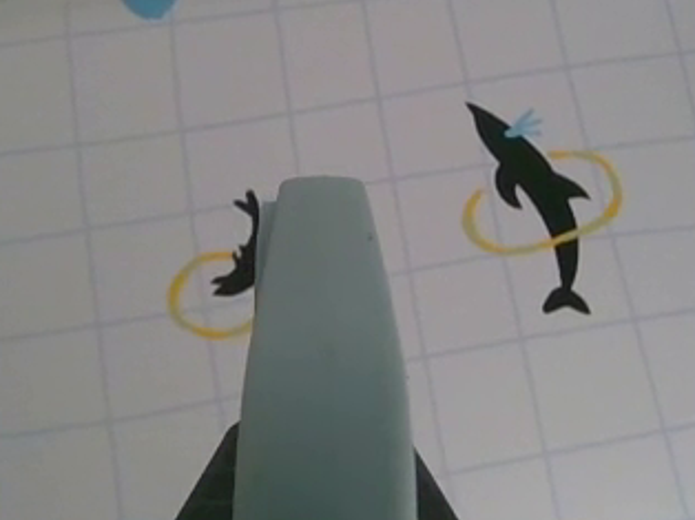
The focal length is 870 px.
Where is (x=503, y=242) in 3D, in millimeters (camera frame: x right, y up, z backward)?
(123, 15, -702)

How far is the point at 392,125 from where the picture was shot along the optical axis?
0.705 m

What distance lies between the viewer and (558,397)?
0.687 meters

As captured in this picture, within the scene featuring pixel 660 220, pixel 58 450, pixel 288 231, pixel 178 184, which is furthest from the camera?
pixel 660 220

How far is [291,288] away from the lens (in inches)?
3.27

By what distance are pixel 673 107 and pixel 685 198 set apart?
0.079 m

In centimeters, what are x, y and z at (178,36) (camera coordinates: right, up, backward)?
(-13.9, 18.4, -69.4)

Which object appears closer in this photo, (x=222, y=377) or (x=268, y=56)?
(x=222, y=377)

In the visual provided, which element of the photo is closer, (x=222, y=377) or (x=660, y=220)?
(x=222, y=377)

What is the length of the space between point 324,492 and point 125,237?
24.31 inches

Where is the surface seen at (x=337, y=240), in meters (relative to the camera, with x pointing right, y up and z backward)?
(-0.001, 0.002, -0.090)

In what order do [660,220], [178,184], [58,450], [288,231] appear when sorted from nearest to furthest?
[288,231], [58,450], [178,184], [660,220]

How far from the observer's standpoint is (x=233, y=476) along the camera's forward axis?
0.079 meters

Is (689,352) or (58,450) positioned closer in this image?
(58,450)

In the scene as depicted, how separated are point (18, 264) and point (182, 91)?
0.607 ft

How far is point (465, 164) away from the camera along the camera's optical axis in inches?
27.87

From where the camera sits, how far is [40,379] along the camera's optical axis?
0.637 metres

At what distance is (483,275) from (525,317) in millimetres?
46

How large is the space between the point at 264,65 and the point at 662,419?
0.418 metres

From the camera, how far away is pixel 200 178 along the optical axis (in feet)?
2.223

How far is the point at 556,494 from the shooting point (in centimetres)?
67.5

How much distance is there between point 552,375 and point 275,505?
646mm

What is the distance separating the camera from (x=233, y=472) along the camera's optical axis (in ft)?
0.262
